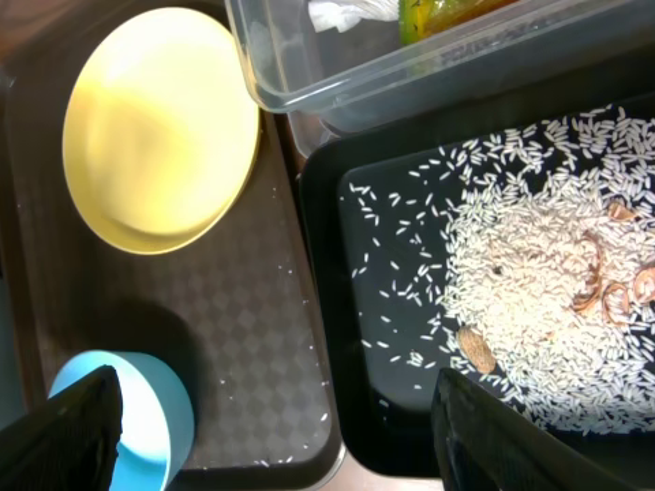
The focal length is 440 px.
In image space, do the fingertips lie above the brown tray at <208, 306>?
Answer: No.
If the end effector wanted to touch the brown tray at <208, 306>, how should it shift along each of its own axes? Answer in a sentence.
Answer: In the end effector's frame, the offset from the fingertips to the brown tray at <208, 306> is 4.9 centimeters left, 10.9 centimeters down and 20.9 centimeters forward.
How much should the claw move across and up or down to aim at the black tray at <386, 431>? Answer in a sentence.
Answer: Go 7.1 centimeters right and 14.8 centimeters down.
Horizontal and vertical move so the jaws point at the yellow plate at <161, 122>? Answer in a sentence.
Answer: Move 8.9 centimeters left and 1.3 centimeters up to align with the yellow plate.
